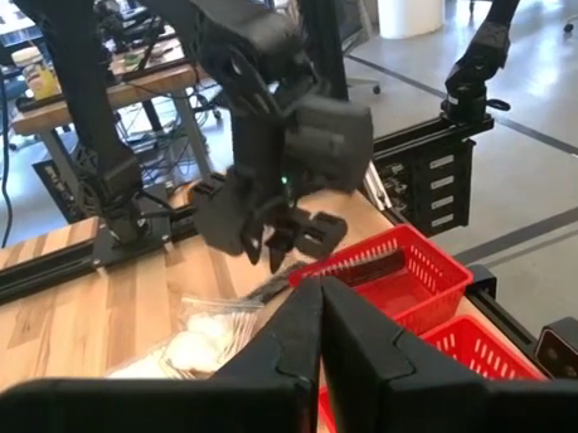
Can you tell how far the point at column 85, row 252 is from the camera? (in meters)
0.656 m
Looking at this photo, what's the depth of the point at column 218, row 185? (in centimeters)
47.3 cm
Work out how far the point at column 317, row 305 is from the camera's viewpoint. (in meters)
0.085 m
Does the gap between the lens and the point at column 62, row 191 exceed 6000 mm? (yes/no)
no
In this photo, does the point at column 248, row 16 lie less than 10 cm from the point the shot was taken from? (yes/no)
no
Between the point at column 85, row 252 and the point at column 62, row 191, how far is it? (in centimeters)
189.4 cm
